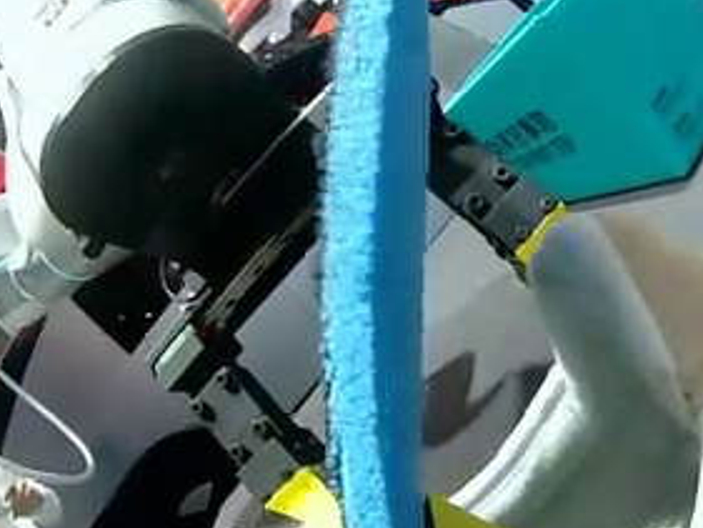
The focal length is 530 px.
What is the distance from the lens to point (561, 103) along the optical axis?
335 mm

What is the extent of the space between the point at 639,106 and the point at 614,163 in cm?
6.6

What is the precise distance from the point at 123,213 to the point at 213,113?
0.037 meters

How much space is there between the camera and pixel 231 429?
162 mm

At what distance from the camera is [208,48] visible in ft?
0.410

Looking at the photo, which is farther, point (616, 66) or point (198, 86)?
point (616, 66)

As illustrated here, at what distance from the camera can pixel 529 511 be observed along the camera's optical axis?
11.2cm

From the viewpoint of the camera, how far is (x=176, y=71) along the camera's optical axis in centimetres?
12.2

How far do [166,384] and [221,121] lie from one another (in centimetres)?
8.8

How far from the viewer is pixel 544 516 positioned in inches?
4.42

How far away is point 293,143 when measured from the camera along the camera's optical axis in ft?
0.540

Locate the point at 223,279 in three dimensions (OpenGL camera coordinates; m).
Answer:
(-0.043, -0.005, -0.177)

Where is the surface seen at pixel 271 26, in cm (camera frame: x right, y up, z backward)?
(-117.1, 336.5, -693.6)

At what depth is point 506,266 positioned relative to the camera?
493mm

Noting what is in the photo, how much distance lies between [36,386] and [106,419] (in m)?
0.444

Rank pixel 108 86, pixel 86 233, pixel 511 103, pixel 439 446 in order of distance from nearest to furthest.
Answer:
pixel 108 86
pixel 86 233
pixel 439 446
pixel 511 103

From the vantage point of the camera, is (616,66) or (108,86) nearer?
(108,86)

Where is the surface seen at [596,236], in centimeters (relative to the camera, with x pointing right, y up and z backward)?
(4.3, 0.5, -8.6)

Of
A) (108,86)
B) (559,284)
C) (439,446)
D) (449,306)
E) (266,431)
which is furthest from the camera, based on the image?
(449,306)

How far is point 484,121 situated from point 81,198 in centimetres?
37.7

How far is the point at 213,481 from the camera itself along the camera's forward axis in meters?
2.383

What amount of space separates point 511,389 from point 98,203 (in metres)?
0.271

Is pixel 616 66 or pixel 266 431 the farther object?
pixel 616 66
